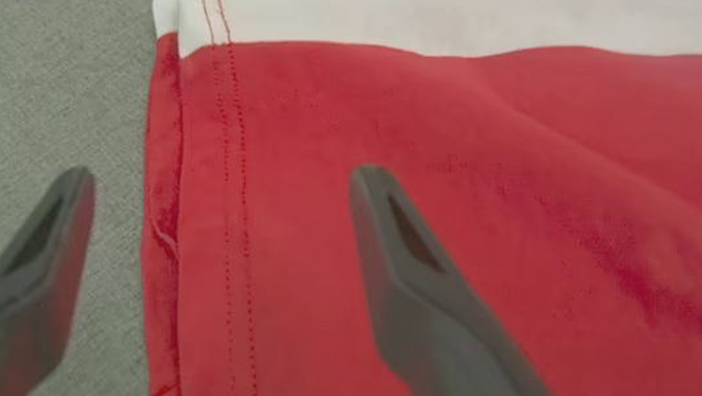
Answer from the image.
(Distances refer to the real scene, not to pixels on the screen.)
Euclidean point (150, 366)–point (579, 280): 11.3 cm
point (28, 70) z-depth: 21.1 cm
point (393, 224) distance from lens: 9.3 cm
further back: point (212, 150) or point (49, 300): Point (212, 150)
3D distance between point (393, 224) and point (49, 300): 4.9 cm
